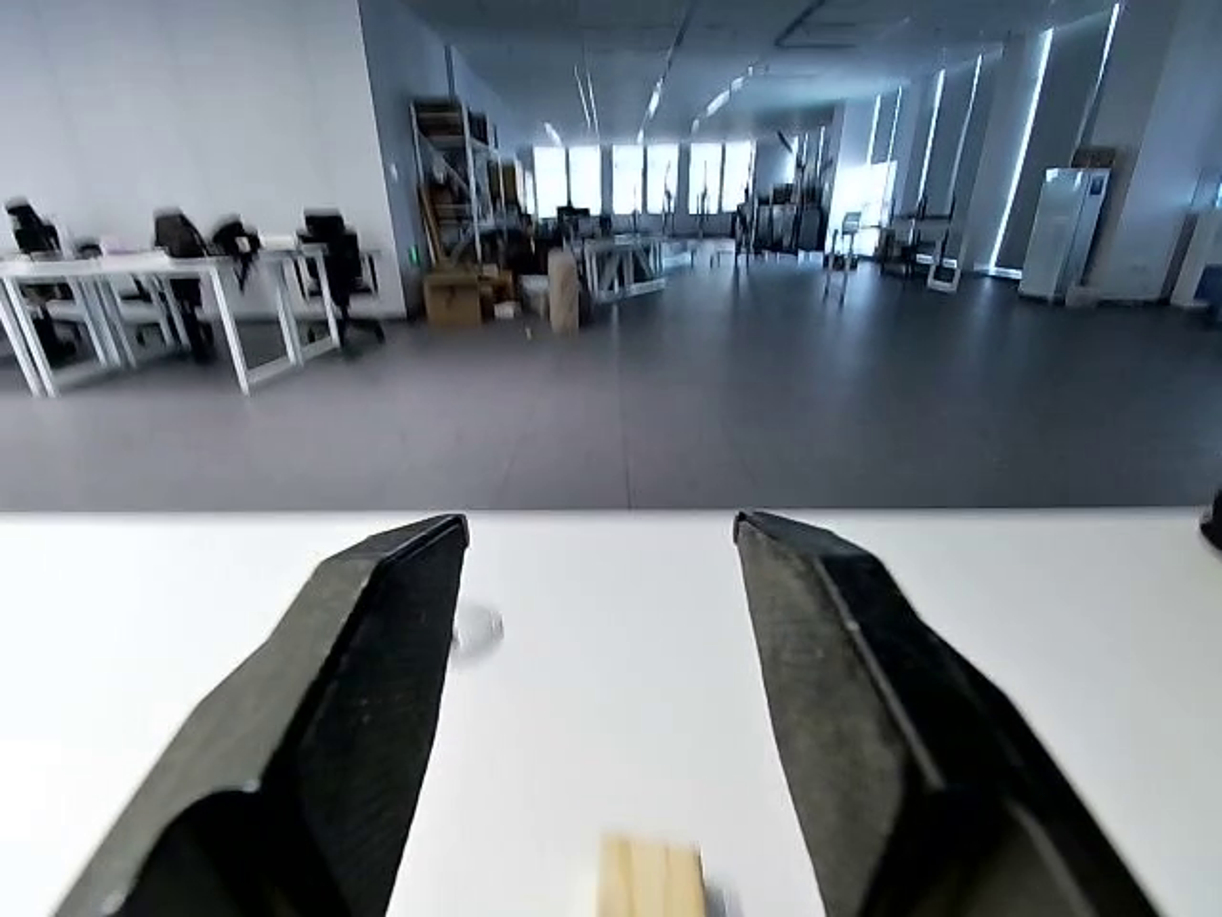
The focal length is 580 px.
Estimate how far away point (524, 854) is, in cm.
21.8
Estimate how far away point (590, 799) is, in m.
0.238
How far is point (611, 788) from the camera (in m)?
0.242
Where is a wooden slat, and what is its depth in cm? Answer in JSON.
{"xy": [646, 877], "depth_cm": 18.8}
